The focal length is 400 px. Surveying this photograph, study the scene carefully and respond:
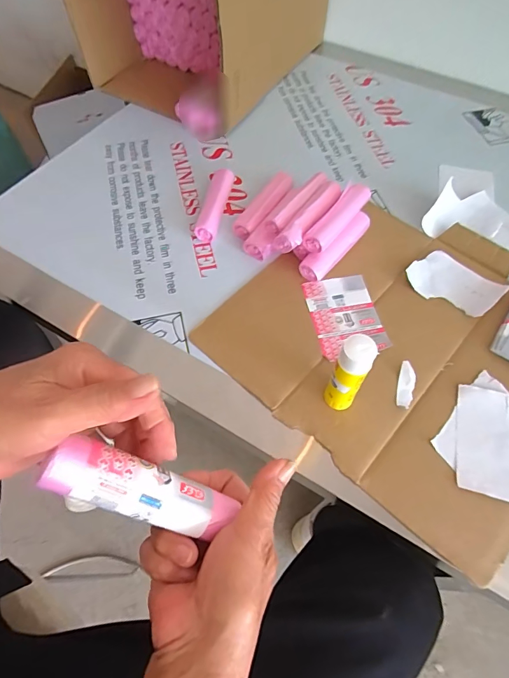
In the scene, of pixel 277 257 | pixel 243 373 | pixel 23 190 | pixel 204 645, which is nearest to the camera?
pixel 204 645

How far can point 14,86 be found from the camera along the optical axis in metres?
1.50

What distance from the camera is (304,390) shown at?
421mm

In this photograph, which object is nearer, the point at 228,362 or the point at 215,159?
the point at 228,362

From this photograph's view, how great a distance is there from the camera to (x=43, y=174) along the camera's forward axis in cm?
59.1

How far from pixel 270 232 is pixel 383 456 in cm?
28.9

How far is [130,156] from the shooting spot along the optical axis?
61.4cm

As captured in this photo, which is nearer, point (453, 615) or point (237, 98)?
point (237, 98)

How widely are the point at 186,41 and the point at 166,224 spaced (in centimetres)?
37.1

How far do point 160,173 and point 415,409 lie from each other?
0.48 m

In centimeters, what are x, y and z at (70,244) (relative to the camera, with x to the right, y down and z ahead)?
(-24.0, -12.3, 52.5)

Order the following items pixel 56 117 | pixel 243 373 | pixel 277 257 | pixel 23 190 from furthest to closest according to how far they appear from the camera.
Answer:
pixel 56 117 → pixel 23 190 → pixel 277 257 → pixel 243 373

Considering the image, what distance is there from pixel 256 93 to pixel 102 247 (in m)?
0.36

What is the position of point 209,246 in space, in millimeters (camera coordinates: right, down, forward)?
(-58, -120, 523)

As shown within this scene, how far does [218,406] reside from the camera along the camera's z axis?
1.358 ft

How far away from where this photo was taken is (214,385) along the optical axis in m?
0.43

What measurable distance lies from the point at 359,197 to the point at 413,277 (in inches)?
4.73

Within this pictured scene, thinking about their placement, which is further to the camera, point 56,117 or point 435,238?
point 56,117

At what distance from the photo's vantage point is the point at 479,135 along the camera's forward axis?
64.8 centimetres

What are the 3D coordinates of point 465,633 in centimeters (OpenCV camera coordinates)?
(36.3, 50.8, 69.4)

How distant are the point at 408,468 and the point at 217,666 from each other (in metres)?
0.26

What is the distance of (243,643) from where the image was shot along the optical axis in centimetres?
19.9

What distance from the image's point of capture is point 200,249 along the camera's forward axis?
52.6 centimetres
